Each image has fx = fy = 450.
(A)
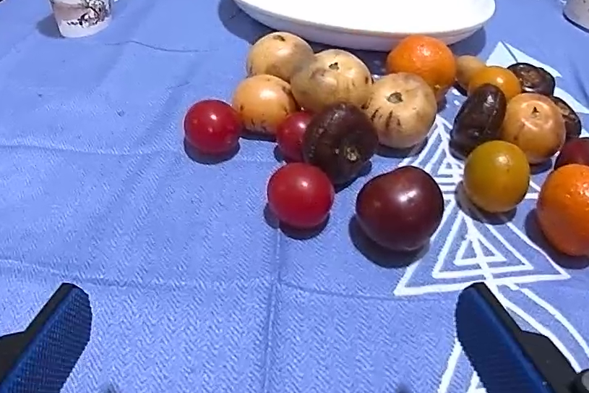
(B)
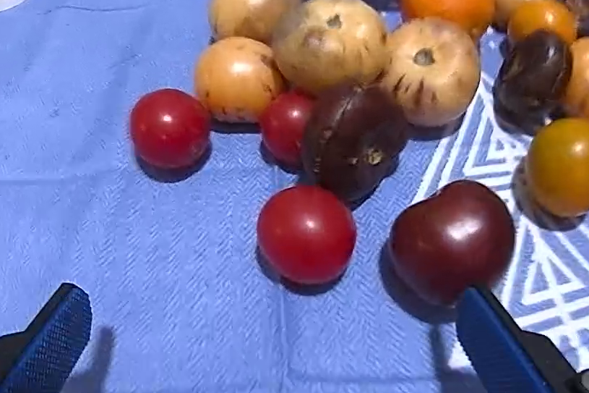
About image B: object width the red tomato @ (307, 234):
31 millimetres
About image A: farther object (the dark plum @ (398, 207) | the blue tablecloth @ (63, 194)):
The blue tablecloth
